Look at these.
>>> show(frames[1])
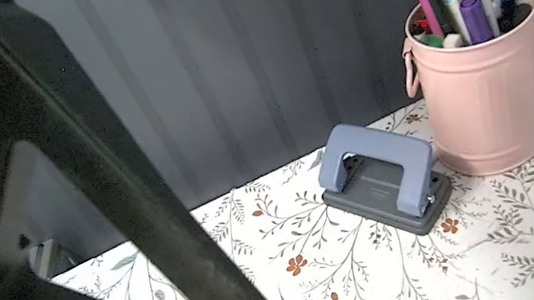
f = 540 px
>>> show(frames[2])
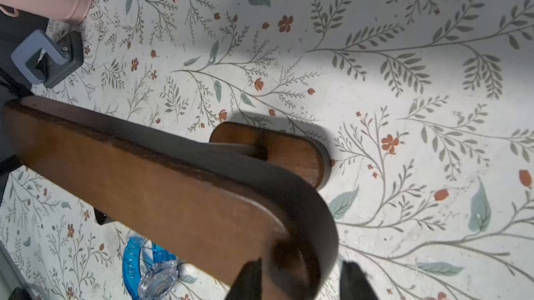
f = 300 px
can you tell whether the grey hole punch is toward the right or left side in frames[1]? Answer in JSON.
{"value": "right"}
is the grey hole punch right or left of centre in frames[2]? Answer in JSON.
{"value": "left"}
